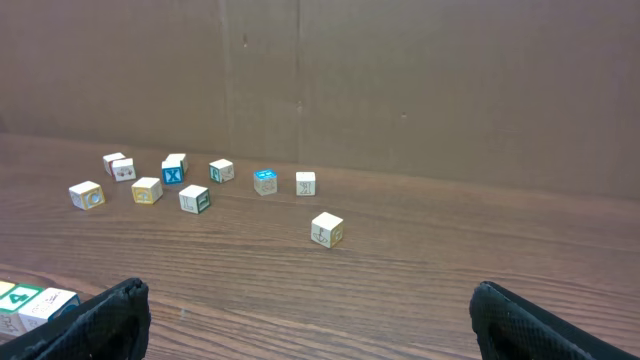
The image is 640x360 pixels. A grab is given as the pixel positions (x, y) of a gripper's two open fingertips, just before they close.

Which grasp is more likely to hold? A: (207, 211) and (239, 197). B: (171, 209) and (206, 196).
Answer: B

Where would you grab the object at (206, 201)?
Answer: [[173, 208], [217, 201]]

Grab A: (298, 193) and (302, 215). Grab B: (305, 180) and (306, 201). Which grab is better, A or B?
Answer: B

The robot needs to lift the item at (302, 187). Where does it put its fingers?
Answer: [[290, 189], [320, 190]]

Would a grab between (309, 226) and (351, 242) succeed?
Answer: Yes

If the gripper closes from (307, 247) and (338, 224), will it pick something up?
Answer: Yes

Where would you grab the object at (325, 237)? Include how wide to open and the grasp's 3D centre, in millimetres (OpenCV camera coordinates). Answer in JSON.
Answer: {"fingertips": [[313, 251], [346, 227]], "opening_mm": 68, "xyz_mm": [17, 77, 415]}

